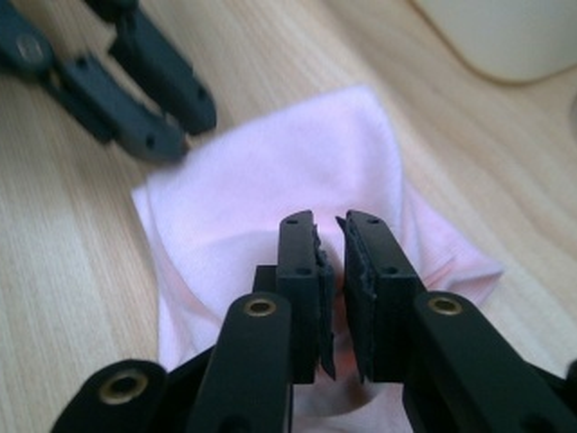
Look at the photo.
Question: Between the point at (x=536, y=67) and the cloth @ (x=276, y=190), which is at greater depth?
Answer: the point at (x=536, y=67)

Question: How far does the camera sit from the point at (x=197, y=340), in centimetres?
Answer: 10 cm

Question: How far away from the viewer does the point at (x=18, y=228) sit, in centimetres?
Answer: 14 cm

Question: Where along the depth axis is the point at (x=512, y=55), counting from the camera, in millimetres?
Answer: 152 mm

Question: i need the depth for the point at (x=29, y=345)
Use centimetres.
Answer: 12 cm

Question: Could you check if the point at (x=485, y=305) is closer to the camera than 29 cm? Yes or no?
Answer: yes

